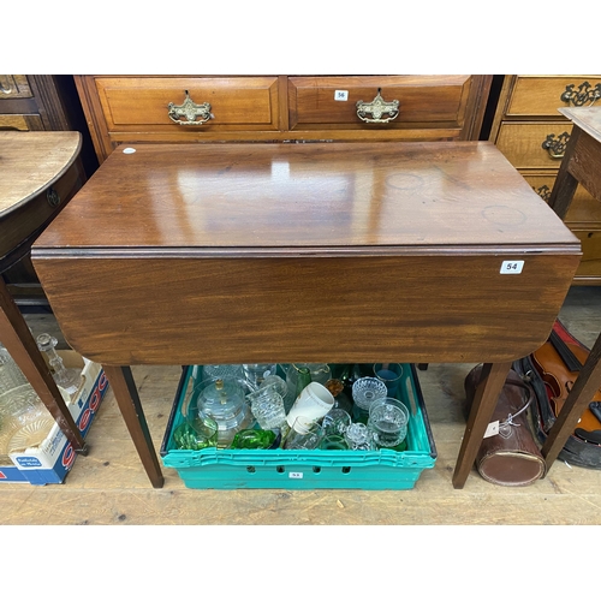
Q1. Quick check: how far is the brown leather bag at (511,438) from the glass tumbler at (388,422)?
A1. 0.27 m

Q2. Looking at this photo, what's the depth of the brown leather bag?
A2. 1.41 m

Q3. What's the range from the camera to the glass tumbler at (388,422)?
A3. 1.41 m

